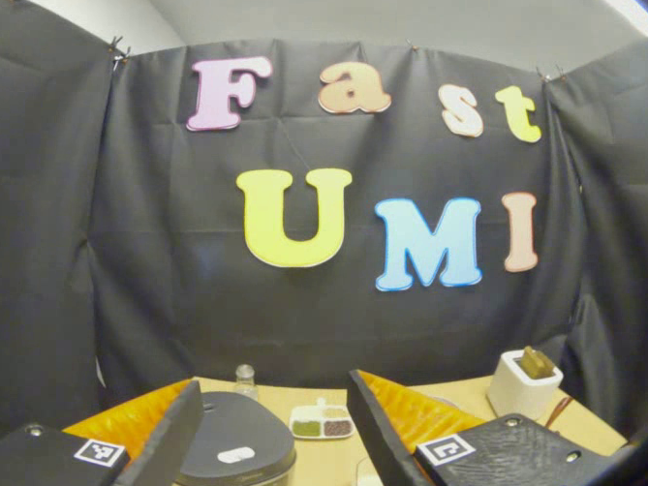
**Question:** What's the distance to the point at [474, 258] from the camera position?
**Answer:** 96.9cm

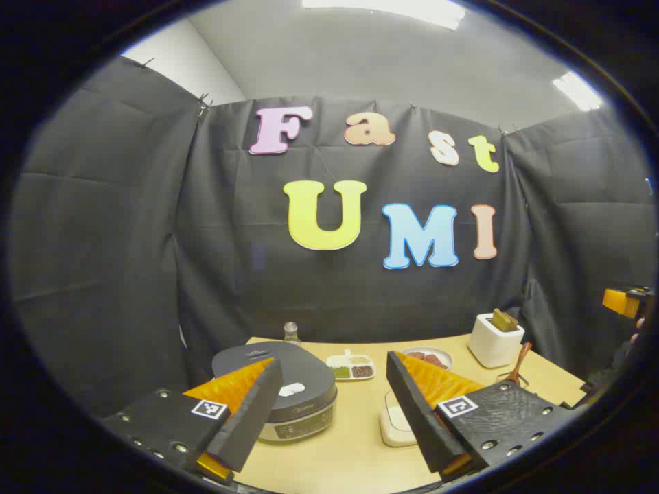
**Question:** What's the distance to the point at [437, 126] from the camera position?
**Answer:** 93.7cm

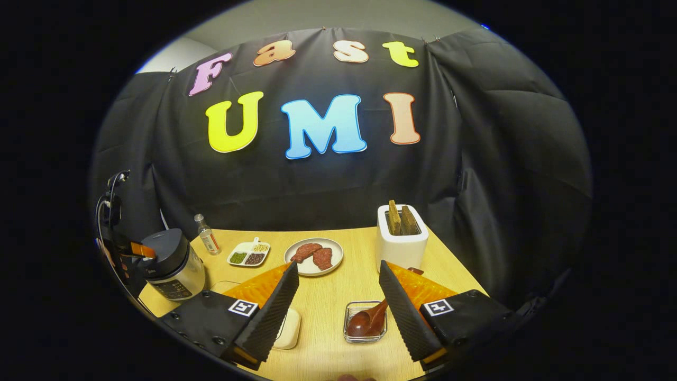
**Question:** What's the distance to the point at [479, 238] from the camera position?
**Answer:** 61.6cm

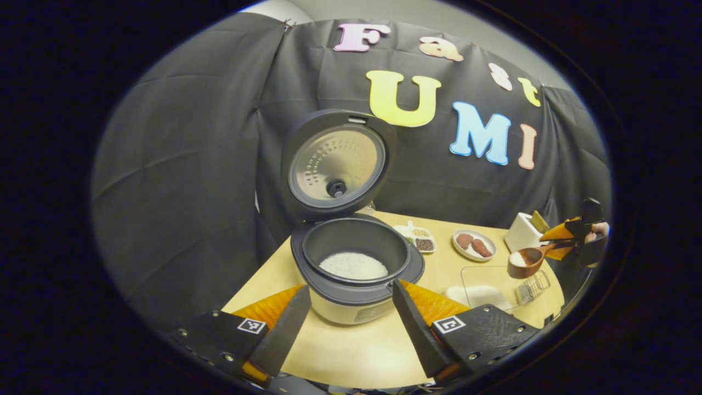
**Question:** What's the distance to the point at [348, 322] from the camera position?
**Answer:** 24.7cm

